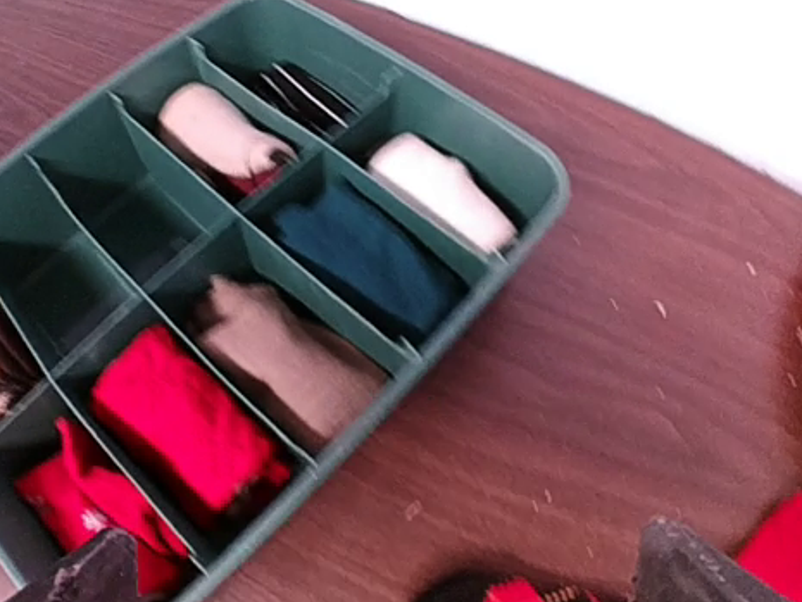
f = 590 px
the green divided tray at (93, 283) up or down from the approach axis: Down.
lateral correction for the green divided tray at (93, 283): 6.9 in left.
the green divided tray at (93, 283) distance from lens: 12.8 in.
